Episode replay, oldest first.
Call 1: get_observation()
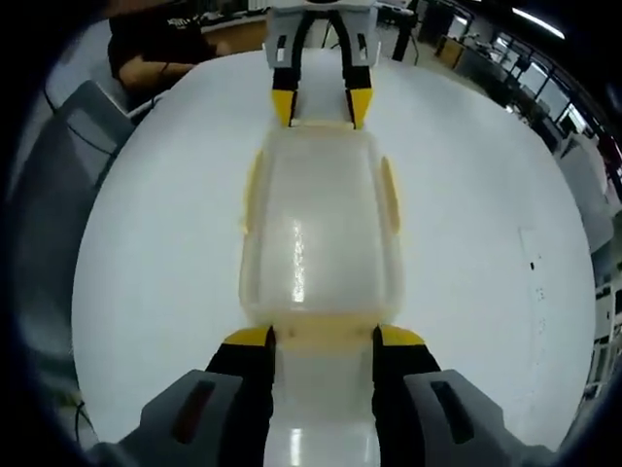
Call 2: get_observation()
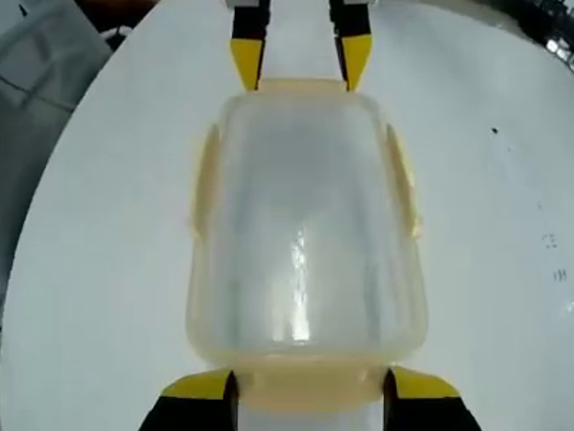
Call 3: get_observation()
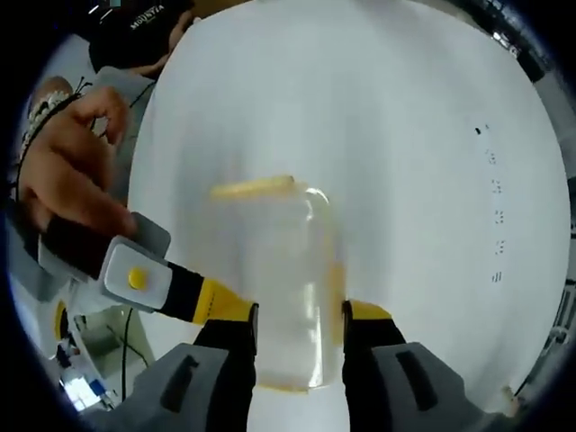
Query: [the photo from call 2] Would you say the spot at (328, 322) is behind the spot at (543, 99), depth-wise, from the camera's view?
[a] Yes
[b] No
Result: b
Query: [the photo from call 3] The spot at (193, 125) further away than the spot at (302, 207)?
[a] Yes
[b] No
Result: a
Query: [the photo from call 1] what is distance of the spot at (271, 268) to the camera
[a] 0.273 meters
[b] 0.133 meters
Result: b
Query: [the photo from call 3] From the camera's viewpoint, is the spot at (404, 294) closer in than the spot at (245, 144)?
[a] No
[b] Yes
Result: b
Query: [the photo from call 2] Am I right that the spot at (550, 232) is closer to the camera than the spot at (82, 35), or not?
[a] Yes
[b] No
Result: a
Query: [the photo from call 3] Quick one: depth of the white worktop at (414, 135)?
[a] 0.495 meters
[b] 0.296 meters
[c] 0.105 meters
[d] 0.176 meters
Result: d
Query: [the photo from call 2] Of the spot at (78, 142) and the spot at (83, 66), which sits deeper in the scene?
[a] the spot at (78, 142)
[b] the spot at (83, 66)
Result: b
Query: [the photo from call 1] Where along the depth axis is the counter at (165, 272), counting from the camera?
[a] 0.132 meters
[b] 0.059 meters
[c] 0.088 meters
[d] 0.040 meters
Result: a
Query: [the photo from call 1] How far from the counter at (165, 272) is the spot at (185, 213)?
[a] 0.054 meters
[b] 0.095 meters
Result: a
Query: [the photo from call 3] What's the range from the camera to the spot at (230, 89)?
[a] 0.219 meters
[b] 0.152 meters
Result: a
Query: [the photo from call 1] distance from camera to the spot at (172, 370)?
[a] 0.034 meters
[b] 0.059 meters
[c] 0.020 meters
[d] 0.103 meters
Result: d
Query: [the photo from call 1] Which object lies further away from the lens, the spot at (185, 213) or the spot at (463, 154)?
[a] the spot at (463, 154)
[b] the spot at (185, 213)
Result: a
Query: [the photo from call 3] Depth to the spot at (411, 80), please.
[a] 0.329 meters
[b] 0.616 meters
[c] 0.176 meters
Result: c
